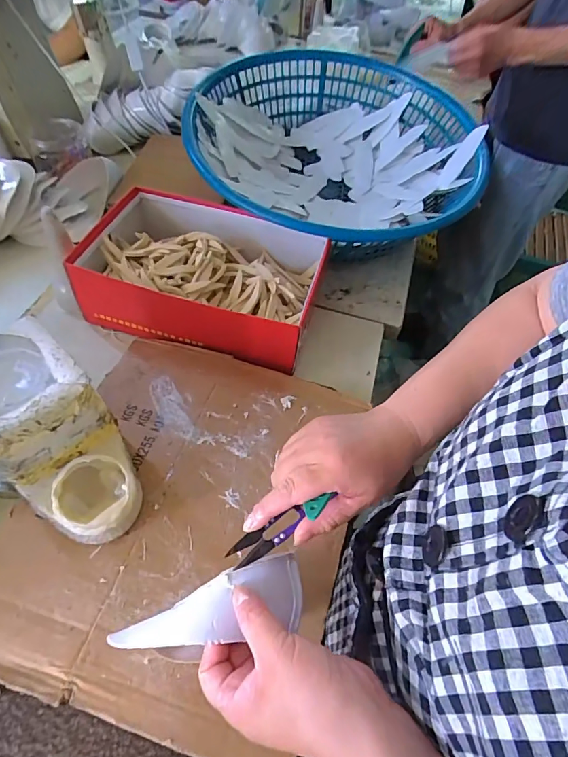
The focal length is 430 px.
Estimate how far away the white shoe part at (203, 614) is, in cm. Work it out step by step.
Edge pixels: (107, 644), (301, 587)
Physical size ≈ 14.6 cm
Apparent size = sqrt((301 - 107)^2 + (644 - 587)^2) = 202 px
Depth = focal length * physical size / apparent size = 430 * 14.6 / 202 = 31.1 cm
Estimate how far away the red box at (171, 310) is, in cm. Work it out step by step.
Edge pixels: (75, 246), (311, 306)
Physical size ≈ 35.9 cm
Apparent size = sqrt((311 - 75)^2 + (306 - 246)^2) = 244 px
Depth = focal length * physical size / apparent size = 430 * 35.9 / 244 = 63.3 cm
